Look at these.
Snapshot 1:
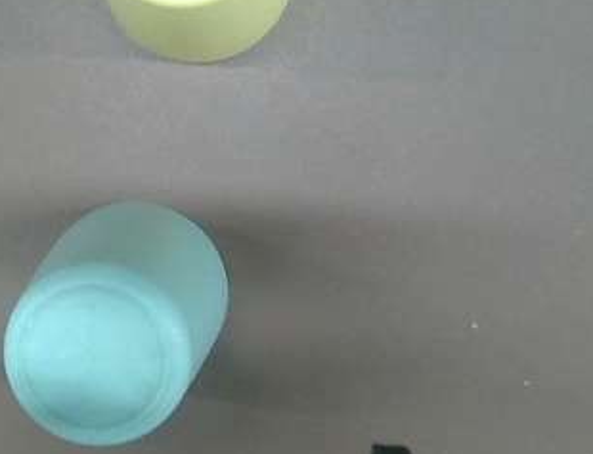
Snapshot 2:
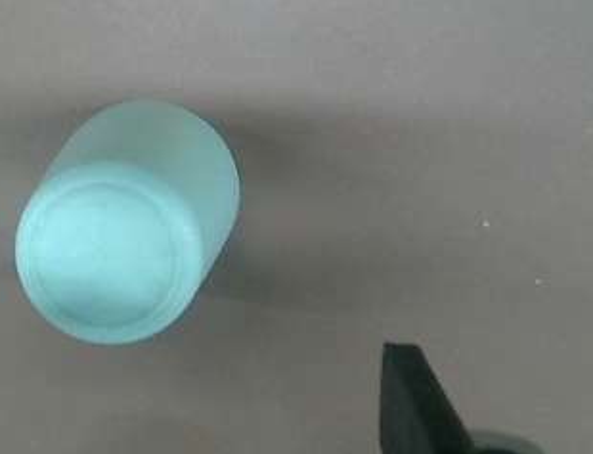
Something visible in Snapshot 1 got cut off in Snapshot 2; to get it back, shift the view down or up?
Up.
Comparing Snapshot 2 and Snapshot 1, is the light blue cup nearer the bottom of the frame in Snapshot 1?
Yes.
